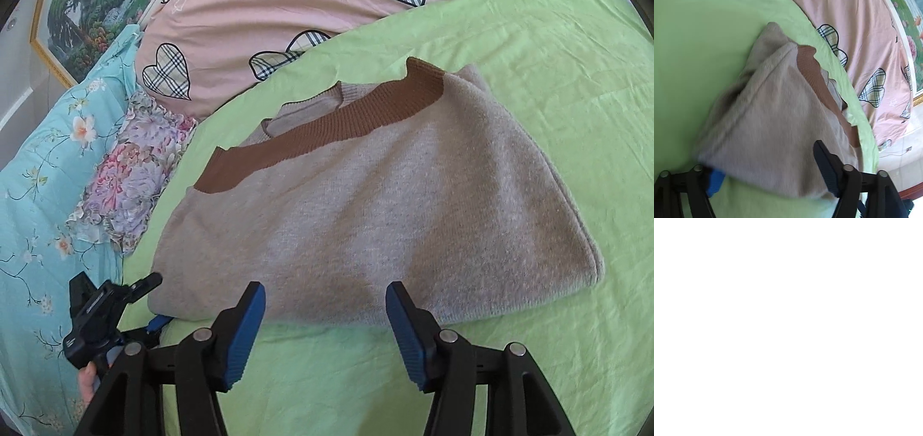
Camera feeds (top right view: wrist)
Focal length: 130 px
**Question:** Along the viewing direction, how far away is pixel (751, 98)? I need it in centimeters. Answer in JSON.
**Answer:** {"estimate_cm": 10.2}

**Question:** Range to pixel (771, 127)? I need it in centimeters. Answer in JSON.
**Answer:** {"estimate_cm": 11.7}

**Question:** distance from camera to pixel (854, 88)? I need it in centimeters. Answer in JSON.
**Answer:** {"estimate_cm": 58.0}

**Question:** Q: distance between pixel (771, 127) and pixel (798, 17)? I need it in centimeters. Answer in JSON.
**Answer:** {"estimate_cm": 38.5}

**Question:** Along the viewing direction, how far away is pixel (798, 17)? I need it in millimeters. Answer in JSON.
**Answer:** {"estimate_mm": 343}

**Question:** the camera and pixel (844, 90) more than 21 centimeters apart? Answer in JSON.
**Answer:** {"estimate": true}

